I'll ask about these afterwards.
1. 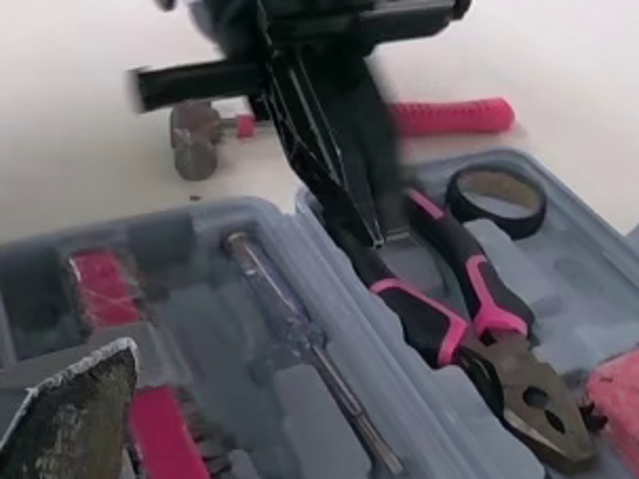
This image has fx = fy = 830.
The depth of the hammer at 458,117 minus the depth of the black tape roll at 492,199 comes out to 7 cm.
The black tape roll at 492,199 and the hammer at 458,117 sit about 8 cm from each other.
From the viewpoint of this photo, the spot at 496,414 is 27 cm away.
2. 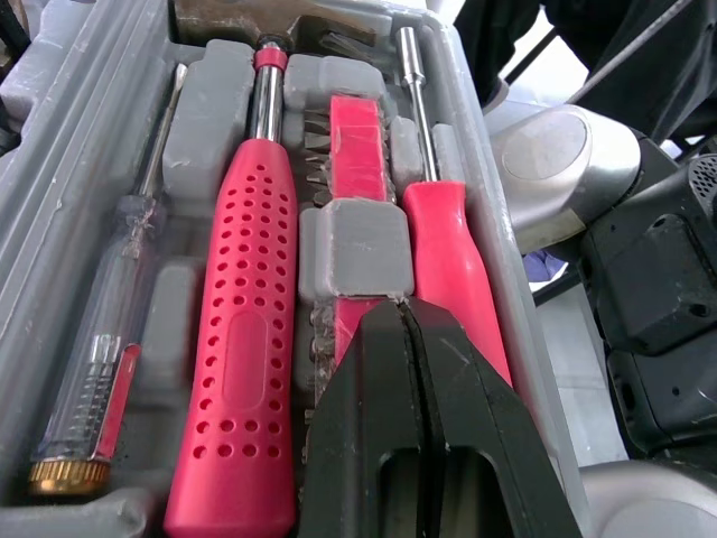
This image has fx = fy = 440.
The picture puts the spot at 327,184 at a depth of 12 cm.
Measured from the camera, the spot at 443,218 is 12 cm away.
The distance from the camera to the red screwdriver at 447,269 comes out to 11 cm.
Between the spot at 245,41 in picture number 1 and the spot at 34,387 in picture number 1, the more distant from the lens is the spot at 245,41 in picture number 1.
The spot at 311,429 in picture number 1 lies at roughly 26 cm from the camera.
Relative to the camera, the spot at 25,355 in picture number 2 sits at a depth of 8 cm.
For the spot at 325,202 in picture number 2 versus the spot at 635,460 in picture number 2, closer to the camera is the spot at 325,202 in picture number 2.
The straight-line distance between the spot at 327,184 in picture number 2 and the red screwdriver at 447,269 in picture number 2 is 4 cm.
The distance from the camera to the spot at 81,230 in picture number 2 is 10 cm.
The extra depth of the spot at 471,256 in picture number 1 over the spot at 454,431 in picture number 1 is 7 cm.
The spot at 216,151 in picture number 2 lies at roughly 12 cm from the camera.
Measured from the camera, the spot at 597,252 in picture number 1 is 34 cm away.
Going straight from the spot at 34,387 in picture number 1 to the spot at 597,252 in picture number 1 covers 30 cm.
